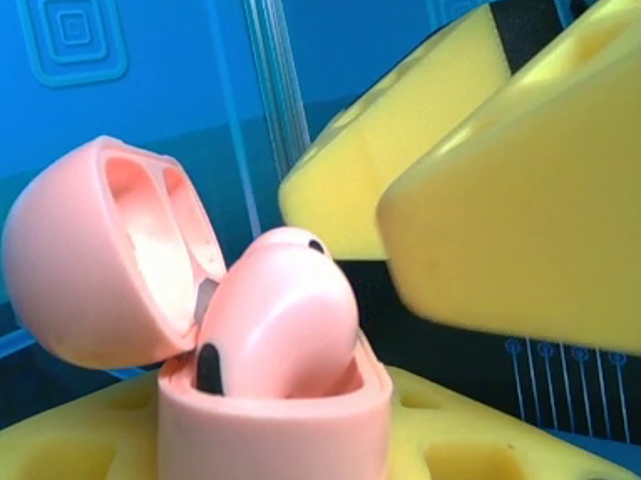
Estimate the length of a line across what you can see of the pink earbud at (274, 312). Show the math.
True size ≈ 1.5 cm
Opposite edges: (198, 312), (357, 312)
Size in the image = 357 − 198 = 159 px
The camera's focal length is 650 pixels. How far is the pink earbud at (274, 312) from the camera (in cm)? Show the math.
Depth = focal length × true size / size in the image = 650 × 1.5 / 159 = 6.1 cm
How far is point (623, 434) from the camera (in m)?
0.684
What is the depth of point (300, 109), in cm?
86.2
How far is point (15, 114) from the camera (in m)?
0.614
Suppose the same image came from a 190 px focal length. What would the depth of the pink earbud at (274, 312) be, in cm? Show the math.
Depth = focal length × true size / size in the image = 190 × 1.5 / 159 = 1.8 cm
